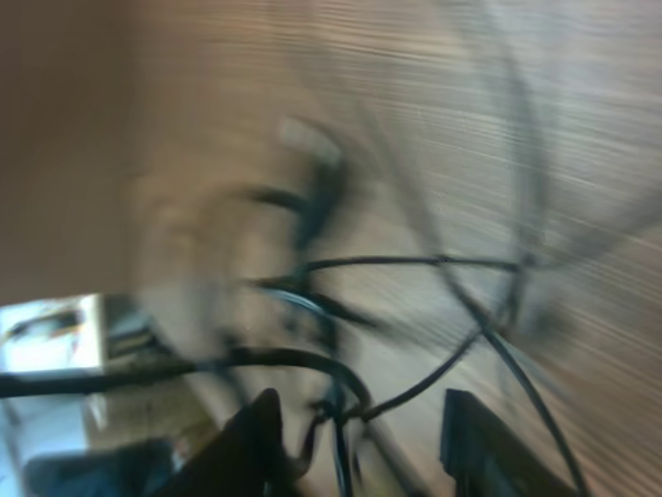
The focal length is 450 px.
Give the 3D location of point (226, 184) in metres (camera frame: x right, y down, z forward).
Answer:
(-0.095, -0.059, 0.422)

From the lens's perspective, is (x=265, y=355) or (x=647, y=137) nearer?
(x=647, y=137)

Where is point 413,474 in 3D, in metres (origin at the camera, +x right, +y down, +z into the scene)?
(0.050, 0.137, 0.267)

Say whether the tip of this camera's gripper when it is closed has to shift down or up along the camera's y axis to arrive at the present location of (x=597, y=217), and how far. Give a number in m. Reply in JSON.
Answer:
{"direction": "up", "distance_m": 0.046}

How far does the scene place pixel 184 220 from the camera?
526mm

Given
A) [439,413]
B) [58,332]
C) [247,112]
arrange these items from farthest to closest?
[58,332], [247,112], [439,413]

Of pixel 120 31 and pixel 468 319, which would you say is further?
pixel 120 31

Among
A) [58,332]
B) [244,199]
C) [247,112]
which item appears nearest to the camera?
[247,112]

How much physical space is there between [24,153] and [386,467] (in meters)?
0.604

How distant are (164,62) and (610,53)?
47.4 cm

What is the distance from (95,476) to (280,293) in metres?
2.180

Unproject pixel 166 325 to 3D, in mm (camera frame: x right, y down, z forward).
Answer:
(-232, 109, 657)

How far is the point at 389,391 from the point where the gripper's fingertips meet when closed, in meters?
0.190

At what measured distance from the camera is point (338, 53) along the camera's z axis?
0.883 feet

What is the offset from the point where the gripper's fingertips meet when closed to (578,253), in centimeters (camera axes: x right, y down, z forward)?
(9.0, -3.3, 7.3)

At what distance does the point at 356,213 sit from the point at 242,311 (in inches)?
8.08

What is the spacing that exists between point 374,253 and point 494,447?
204 mm

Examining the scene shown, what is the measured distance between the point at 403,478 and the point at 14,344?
2423 mm

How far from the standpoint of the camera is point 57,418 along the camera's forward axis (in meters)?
2.398

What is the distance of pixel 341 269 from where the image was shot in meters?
0.297

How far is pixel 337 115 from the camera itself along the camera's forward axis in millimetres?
277

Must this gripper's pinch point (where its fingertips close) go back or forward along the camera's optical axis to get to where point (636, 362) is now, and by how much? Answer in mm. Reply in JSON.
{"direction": "forward", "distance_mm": 61}

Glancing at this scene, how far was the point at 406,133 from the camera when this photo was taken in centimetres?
23.3

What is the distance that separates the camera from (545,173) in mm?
175

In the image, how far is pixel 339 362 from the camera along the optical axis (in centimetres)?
31.4

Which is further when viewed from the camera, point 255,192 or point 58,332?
point 58,332

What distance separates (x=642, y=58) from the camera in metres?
0.142
